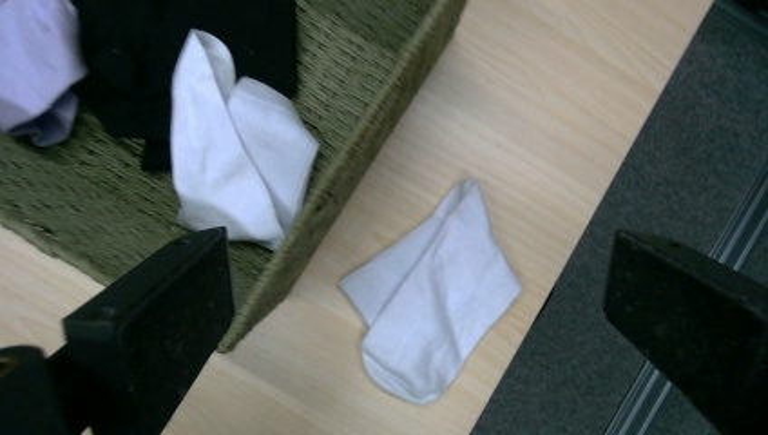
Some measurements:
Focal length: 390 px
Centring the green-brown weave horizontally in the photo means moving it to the right.
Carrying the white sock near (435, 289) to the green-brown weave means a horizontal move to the left in the frame.
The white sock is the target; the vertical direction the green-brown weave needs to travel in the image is down.
